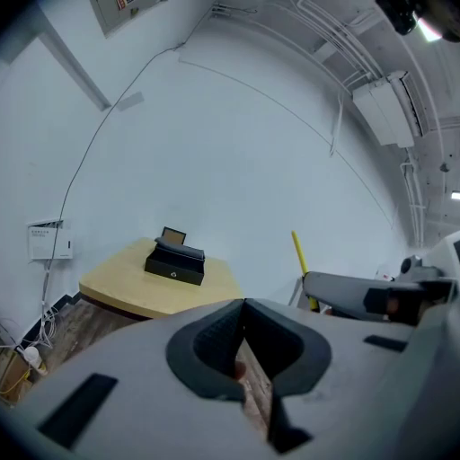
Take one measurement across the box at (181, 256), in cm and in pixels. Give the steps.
Physical size ≈ 24.2 cm
Edge pixels: (154, 248), (203, 264)
Size in the image = √((203 − 154)² + (264 − 248)²) = 52 px
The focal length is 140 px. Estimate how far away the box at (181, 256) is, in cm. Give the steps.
Distance = focal length × physical size ÷ size in the image = 140 × 24.2 ÷ 52 = 65.2 cm
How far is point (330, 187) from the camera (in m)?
1.222
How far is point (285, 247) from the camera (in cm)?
114.2
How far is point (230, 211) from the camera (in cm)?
94.2
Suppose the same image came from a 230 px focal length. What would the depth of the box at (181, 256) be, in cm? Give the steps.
Distance = focal length × physical size ÷ size in the image = 230 × 24.2 ÷ 52 = 107.0 cm
